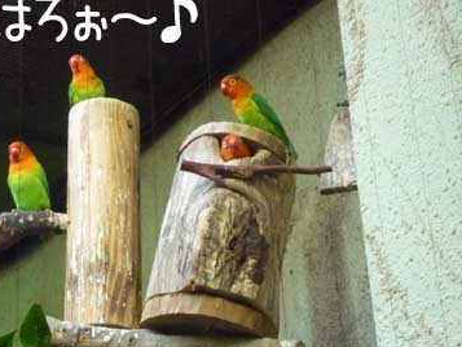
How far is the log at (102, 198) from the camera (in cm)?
173.0
